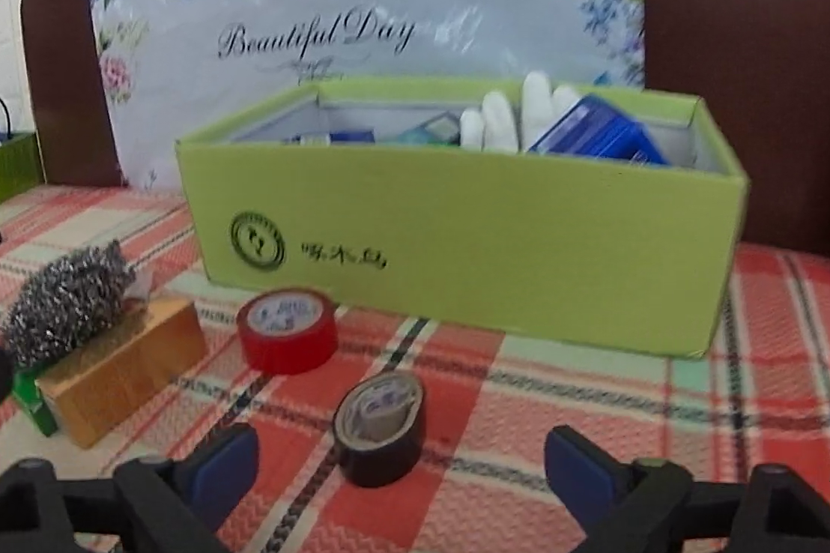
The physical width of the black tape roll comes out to 0.03m.
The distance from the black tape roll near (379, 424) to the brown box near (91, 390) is 0.12m.
